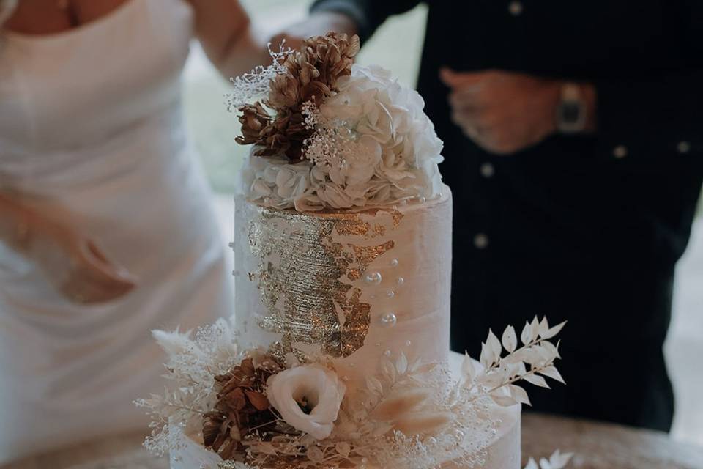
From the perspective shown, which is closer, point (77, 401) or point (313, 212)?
point (313, 212)

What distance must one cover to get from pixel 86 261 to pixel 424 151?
861 millimetres

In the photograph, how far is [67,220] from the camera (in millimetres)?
1605

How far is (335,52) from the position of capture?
72cm

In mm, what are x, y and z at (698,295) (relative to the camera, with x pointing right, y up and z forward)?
(1819, -321, 4062)

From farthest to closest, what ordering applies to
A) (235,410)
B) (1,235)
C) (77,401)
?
(77,401), (1,235), (235,410)

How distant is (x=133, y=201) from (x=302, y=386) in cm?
107

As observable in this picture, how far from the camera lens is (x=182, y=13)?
5.41 feet

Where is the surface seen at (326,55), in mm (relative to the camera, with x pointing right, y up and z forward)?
(-23, 166, 720)

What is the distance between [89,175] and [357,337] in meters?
1.06

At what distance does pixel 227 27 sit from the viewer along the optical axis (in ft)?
5.50

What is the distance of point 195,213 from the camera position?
1.76m

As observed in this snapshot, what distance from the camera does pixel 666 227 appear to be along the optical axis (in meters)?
1.60

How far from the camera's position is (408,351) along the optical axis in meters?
0.78

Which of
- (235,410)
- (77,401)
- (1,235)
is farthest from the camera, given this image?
(77,401)

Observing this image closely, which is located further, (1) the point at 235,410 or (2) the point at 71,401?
(2) the point at 71,401

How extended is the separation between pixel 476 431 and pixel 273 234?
28 cm

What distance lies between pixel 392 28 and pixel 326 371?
9.25 ft

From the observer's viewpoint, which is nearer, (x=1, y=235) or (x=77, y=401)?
(x=1, y=235)

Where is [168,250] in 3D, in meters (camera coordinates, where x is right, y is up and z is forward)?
(-0.41, -0.04, 1.73)

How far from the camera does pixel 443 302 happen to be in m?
0.82

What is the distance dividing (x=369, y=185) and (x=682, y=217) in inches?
43.4

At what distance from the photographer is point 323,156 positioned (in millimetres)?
707
